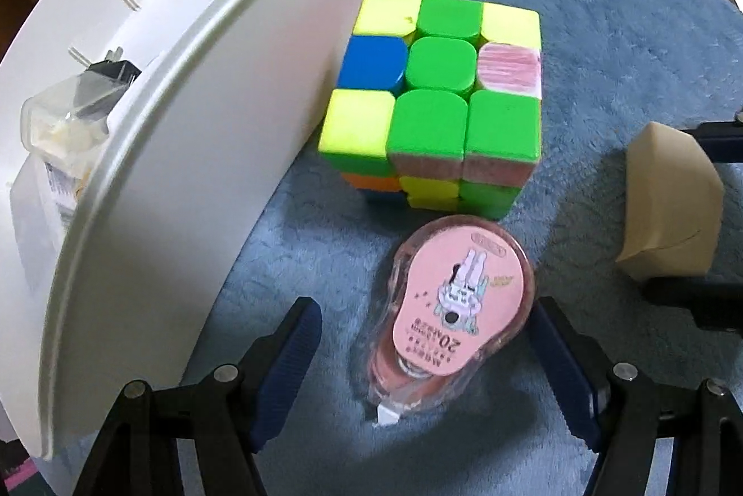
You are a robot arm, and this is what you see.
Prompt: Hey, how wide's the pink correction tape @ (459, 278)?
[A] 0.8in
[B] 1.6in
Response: B

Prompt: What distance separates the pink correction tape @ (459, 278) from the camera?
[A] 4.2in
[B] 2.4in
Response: A

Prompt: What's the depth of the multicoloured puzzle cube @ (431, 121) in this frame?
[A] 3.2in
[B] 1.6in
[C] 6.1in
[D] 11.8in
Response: A

